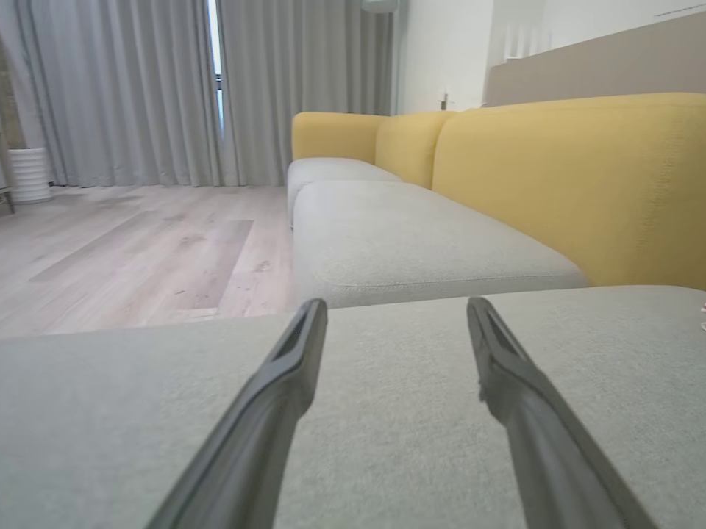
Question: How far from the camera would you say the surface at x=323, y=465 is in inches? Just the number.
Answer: 8

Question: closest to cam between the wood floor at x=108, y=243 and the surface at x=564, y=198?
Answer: surface at x=564, y=198

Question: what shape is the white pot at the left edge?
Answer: roughly cylindrical, with ridged sides

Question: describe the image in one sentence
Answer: A gripper's two dark fingers reach over a light grey sofa seat with yellow backrests, in a room with a pale wood floor and long grey curtains.

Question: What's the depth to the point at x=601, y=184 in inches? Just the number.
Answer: 26

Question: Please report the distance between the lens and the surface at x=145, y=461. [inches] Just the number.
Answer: 8

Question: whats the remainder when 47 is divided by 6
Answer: 5

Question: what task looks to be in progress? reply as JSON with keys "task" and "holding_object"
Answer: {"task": "unclear, open gripper is over a sofa seat", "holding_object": false}

